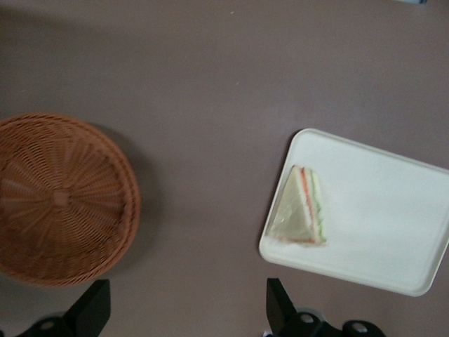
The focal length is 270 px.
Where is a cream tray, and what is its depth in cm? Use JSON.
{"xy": [393, 203], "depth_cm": 53.9}
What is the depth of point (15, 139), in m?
0.448
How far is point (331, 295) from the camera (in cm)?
54.9
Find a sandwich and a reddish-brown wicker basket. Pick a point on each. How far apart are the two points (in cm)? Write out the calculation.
Sandwich: pixel (301, 218), depth: about 52.2 cm
Reddish-brown wicker basket: pixel (59, 200), depth: about 48.5 cm
Difference in the image plane: about 44.4 cm
Depth difference = 52.2 - 48.5 = 3.7 cm
Total distance = sqrt(difference in the image plane^2 + depth difference^2) = sqrt(44.4^2 + 3.7^2) = 44.6 cm
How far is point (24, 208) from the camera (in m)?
0.479
